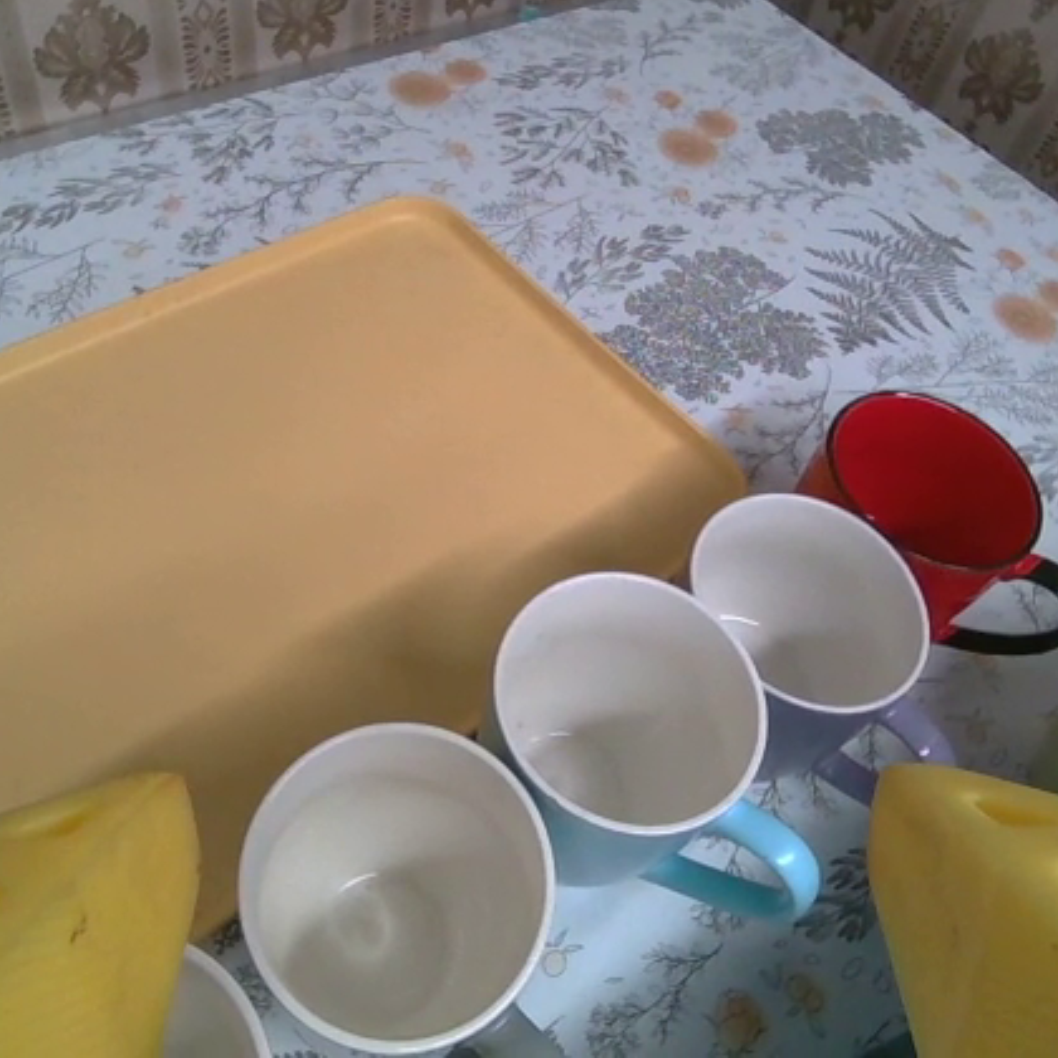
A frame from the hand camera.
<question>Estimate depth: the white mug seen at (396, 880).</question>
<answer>33.5cm.</answer>
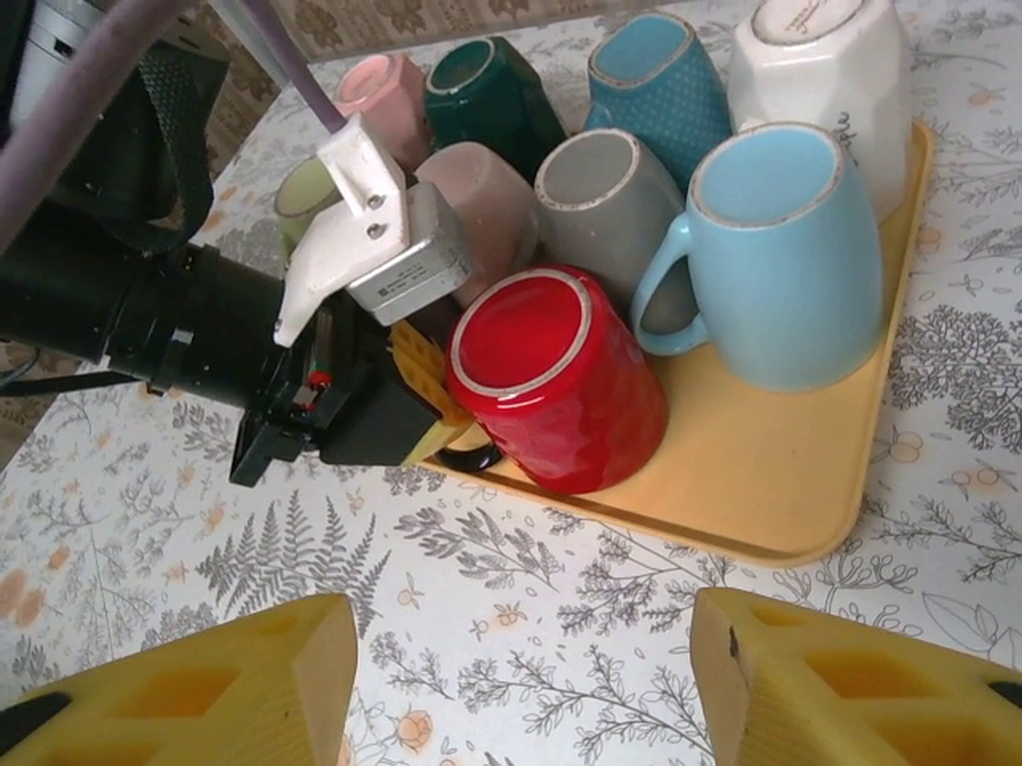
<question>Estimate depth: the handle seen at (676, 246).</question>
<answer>27.0cm.</answer>
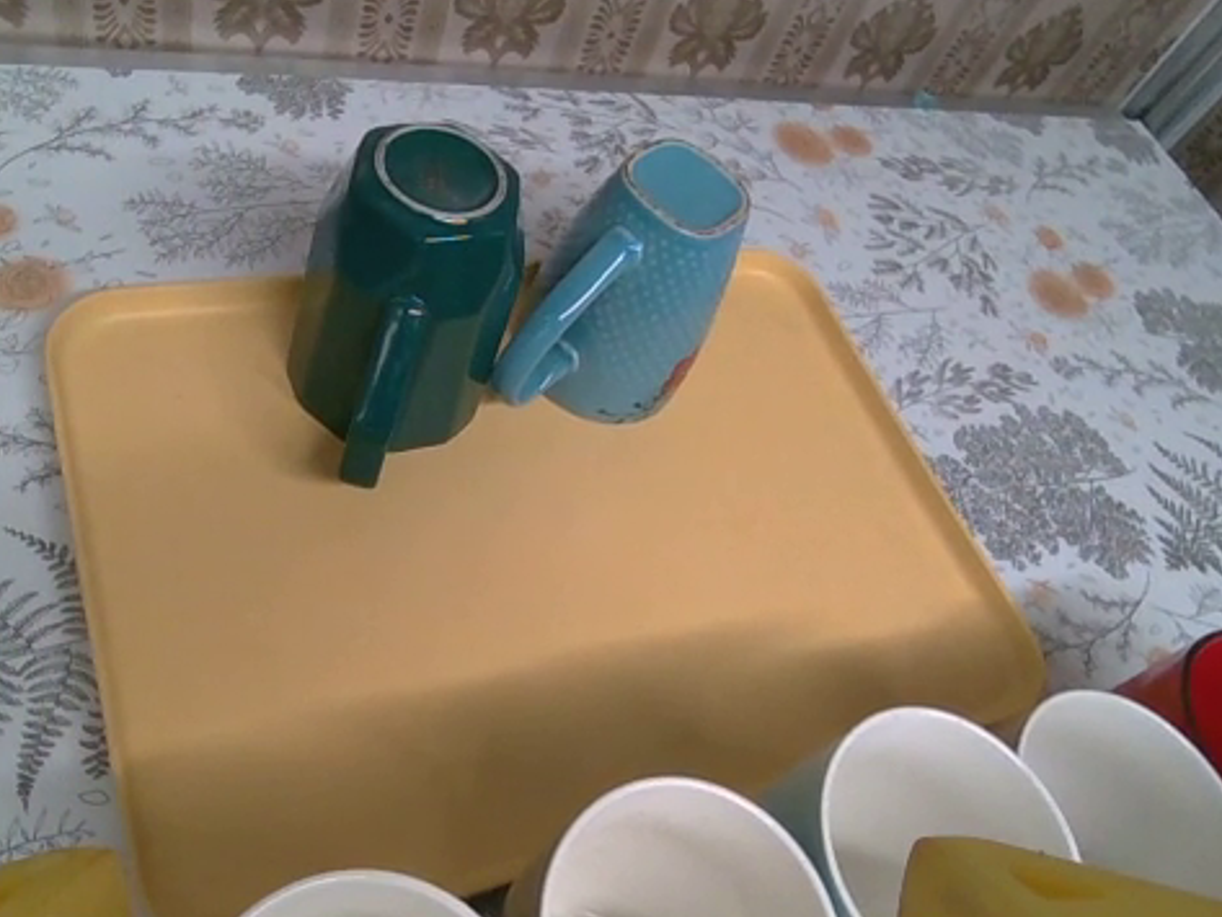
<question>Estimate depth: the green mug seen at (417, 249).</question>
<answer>33.5cm.</answer>
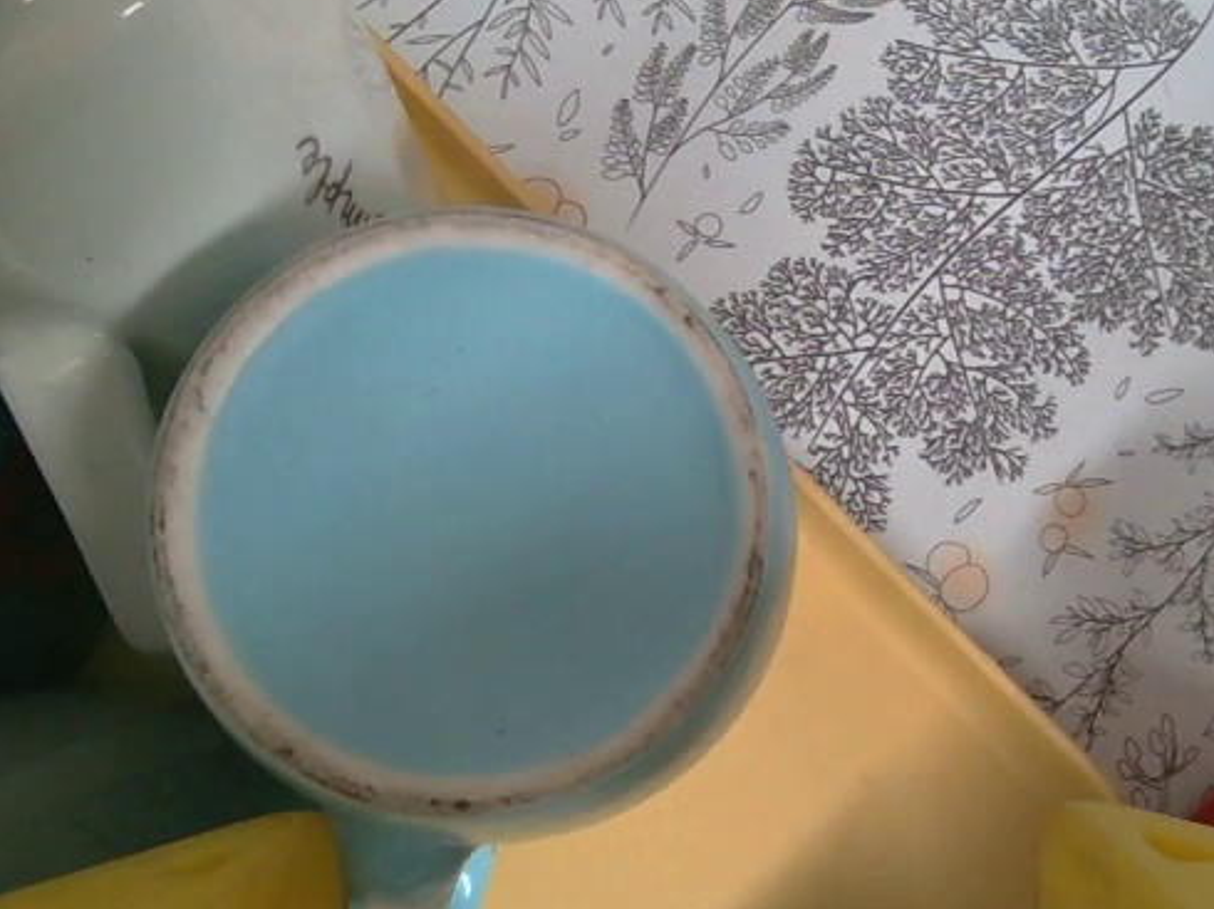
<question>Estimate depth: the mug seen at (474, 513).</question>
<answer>9.0cm.</answer>
